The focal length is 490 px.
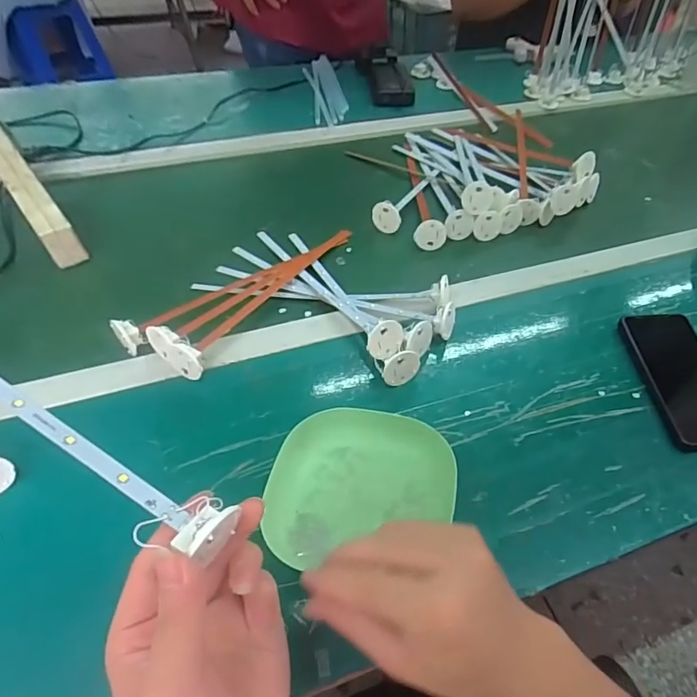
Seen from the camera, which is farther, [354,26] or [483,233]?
[354,26]

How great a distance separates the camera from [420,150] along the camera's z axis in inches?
32.65

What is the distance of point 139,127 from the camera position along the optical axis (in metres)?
0.895

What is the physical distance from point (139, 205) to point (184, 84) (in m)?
0.415

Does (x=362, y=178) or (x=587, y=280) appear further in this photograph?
(x=362, y=178)

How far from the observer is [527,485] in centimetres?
39.2

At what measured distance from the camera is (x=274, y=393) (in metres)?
0.476

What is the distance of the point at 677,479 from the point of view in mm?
381

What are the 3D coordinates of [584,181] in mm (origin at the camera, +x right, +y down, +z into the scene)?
(327, -227, 663)

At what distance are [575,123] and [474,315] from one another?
0.713 meters

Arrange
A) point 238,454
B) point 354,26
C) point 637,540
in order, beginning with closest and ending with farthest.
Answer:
1. point 637,540
2. point 238,454
3. point 354,26

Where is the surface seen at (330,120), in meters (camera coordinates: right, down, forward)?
(-0.023, -0.384, 0.899)

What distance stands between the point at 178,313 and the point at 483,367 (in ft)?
1.056

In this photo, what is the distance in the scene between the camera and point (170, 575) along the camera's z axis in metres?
0.202

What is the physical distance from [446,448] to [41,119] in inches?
34.83

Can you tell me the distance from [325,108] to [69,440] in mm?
832

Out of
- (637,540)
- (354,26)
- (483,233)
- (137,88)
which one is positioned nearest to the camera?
(637,540)

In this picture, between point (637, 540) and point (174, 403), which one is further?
point (174, 403)

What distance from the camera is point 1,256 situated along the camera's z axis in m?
0.663

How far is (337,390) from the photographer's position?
47.4cm

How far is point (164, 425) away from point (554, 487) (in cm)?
34.7

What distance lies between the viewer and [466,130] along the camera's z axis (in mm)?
883

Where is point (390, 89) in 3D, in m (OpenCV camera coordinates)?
(0.084, -0.460, 0.936)
